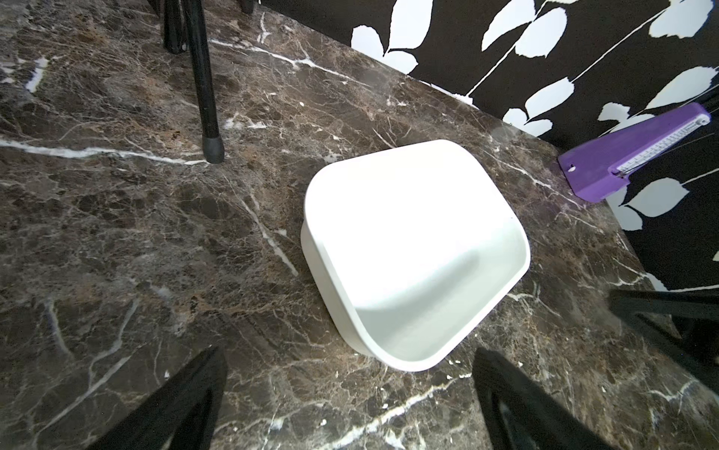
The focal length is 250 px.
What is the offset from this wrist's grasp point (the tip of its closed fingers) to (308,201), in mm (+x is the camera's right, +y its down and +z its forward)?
(-31, -61, 83)

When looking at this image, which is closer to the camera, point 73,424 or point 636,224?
point 73,424

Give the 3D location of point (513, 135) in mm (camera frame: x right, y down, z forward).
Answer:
(357, -171, 559)

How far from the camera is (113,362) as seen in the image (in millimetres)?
160

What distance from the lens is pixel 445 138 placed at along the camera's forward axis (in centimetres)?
44.0

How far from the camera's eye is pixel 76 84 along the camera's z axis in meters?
0.22

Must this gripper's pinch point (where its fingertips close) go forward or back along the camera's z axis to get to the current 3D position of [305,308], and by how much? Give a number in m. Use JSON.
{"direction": "forward", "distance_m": 0.127}

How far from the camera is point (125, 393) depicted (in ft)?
0.51

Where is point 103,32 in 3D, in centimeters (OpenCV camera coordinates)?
(-25.5, -17.7, 25.7)

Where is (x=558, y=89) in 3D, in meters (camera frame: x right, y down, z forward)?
(0.432, -0.253, 0.529)

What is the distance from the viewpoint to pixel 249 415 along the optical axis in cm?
17.6

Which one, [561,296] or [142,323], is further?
[561,296]

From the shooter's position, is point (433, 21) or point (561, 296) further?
point (433, 21)

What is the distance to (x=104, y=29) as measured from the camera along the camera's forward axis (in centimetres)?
26.0

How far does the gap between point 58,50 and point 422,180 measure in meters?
0.38

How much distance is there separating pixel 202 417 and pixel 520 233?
0.30 m

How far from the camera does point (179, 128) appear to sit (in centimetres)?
24.6

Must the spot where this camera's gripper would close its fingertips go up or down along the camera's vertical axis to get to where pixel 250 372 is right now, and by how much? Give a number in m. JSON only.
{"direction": "down", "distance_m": 0.056}

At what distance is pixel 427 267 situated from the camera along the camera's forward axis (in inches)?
11.51

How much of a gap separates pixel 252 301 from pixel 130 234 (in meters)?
0.10

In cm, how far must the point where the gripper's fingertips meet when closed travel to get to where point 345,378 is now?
13.8

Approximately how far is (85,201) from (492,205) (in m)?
0.38

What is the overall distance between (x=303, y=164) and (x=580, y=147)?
24.80 inches

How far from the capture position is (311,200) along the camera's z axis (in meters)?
0.18

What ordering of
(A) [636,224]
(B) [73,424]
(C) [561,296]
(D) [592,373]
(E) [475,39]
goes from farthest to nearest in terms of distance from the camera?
(A) [636,224] → (E) [475,39] → (C) [561,296] → (D) [592,373] → (B) [73,424]

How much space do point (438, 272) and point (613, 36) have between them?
53.7 cm

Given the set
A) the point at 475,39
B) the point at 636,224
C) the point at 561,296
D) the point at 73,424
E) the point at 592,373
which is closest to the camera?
the point at 73,424
